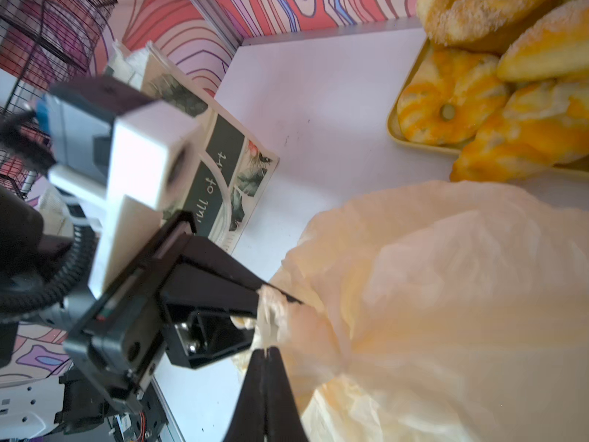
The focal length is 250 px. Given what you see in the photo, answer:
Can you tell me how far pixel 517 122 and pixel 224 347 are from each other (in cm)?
31.6

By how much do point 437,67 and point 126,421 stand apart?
0.721 metres

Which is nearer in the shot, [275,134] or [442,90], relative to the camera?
[442,90]

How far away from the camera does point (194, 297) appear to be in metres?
0.117

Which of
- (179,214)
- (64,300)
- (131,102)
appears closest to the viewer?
(131,102)

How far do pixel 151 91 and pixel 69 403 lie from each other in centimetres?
43.7

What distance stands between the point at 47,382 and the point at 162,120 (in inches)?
18.74

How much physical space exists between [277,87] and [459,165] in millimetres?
379

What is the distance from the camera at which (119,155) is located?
7.9 cm

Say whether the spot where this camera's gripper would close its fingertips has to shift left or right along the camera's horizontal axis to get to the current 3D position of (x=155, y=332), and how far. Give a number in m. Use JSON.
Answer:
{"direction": "left", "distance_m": 0.057}

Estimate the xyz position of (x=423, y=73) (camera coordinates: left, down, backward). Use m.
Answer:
(-0.151, -0.164, -0.314)

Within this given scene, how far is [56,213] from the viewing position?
0.305 meters

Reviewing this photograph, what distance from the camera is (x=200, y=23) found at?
1.994 feet

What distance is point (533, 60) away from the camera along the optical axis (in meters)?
0.250

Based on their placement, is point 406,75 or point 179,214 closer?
point 179,214

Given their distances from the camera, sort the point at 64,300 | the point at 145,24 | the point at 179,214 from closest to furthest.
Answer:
1. the point at 64,300
2. the point at 179,214
3. the point at 145,24

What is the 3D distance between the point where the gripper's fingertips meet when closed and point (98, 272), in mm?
84

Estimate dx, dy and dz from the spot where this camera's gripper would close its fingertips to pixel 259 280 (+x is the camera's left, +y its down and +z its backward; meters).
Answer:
(0.009, -0.018, -0.046)

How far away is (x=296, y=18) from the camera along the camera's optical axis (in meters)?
0.533

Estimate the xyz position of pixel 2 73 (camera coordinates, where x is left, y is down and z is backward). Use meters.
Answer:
(0.421, -0.201, -0.307)

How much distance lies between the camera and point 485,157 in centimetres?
26.4

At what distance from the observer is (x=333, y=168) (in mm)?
394

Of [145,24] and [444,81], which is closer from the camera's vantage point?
[444,81]

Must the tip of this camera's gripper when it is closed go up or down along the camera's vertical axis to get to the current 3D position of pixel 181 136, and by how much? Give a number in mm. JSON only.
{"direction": "up", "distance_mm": 79}

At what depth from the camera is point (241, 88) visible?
584 mm

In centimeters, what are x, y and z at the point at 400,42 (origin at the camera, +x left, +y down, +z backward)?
(-16.0, -25.8, -40.2)

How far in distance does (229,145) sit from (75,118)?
302 mm
